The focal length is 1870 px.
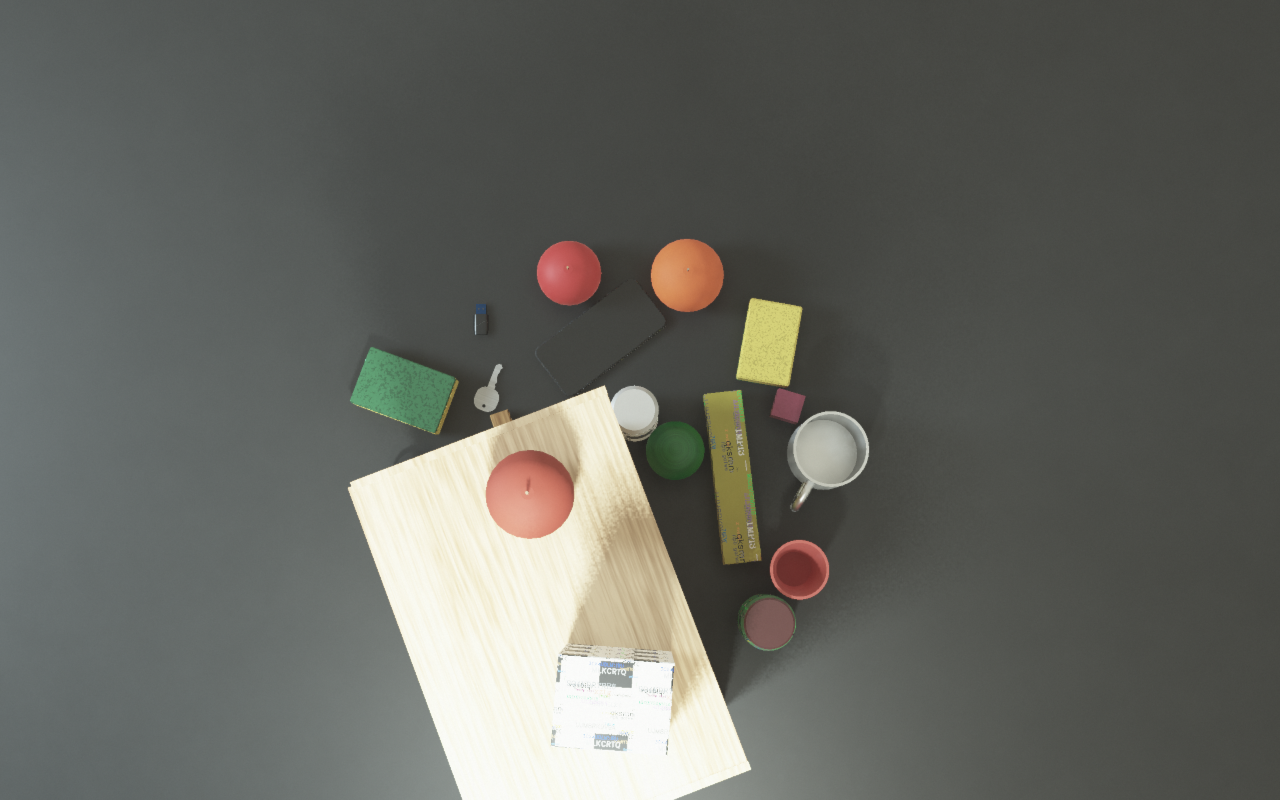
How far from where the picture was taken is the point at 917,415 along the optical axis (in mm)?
2156

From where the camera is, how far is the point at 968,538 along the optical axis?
2.144 meters

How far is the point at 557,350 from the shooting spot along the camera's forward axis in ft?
7.070

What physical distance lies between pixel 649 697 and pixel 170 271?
1.036 meters

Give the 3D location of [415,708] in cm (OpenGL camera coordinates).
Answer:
(-25.6, -35.2, -213.0)

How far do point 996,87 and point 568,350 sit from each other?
589 millimetres

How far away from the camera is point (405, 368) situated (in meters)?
2.125

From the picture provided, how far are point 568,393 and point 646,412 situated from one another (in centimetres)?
15.8

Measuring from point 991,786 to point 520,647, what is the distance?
0.795 metres

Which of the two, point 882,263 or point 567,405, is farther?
point 882,263

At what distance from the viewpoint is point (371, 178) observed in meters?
2.180

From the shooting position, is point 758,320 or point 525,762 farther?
point 758,320

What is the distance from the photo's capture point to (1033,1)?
7.204ft

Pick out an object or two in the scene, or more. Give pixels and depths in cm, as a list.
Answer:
- sponge (769, 343): 213.0 cm
- can (635, 412): 202.3 cm

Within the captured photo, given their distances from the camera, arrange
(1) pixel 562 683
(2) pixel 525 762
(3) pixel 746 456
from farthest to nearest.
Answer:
(3) pixel 746 456
(2) pixel 525 762
(1) pixel 562 683

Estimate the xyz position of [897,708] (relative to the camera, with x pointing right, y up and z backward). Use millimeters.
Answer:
(294, -352, -2128)

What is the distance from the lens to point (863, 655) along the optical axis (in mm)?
2133

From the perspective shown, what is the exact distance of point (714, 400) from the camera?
2120 millimetres
